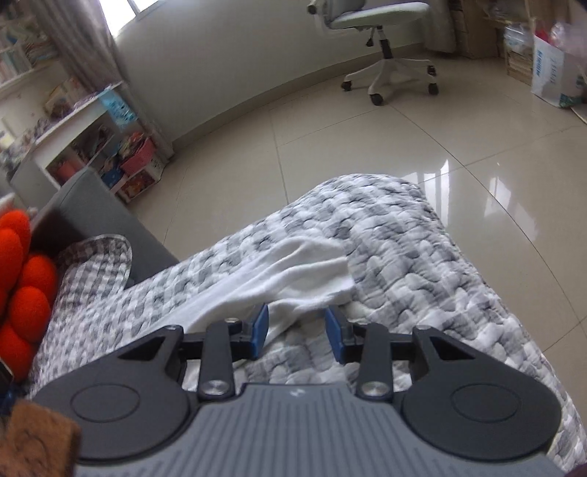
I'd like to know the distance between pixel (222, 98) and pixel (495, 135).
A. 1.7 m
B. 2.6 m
A. 1.7 m

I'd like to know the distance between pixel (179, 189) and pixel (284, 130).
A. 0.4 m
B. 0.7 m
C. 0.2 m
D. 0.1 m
B. 0.7 m

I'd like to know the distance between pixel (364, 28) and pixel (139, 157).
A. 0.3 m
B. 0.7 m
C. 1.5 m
C. 1.5 m

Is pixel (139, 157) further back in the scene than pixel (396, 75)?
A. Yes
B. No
A. Yes

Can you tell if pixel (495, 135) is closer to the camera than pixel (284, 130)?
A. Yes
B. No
A. Yes

